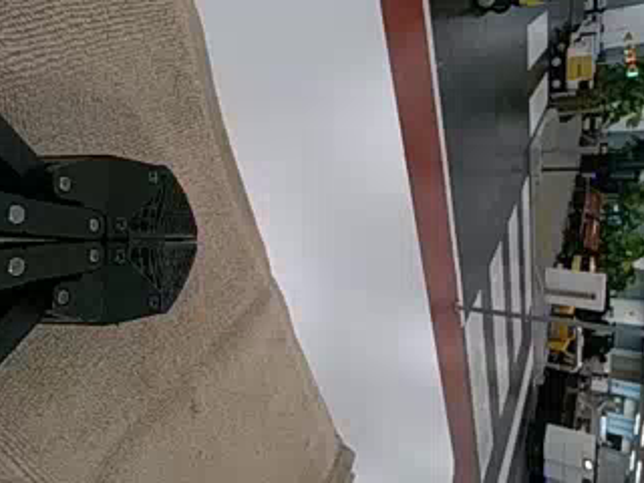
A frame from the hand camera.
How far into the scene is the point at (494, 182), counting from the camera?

14.4 ft.

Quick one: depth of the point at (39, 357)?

0.6 ft.

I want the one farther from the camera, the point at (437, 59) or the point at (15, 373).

The point at (437, 59).

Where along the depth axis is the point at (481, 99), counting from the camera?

12.7 ft.

